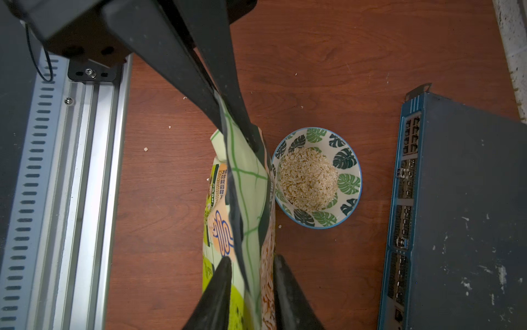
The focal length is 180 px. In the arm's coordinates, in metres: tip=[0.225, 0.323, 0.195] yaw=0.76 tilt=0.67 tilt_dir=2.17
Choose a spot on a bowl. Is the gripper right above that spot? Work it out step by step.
Bowl: pixel (315, 138)
Going straight down, the gripper lands at: (240, 224)
Error right in the image ≈ 0.102 m
Error up in the image ≈ 0.115 m
Image right, in the arm's axes = (cos(yaw), sin(yaw)) = (cos(0.76), sin(0.76)) = (0.725, 0.689)
Image up, in the arm's axes = (-sin(yaw), cos(yaw)) = (-0.689, 0.725)
Move = error right × image right + error up × image up = 0.102 × (0.725, 0.689) + 0.115 × (-0.689, 0.725) = (-0.005, 0.154) m
New position = tip + move = (0.225, 0.323) + (-0.005, 0.154) = (0.220, 0.477) m
Distance to move = √((-0.005)² + 0.154²) = 0.154 m
Lined up (within 0.02 m)? 0.154 ≥ 0.02, so no
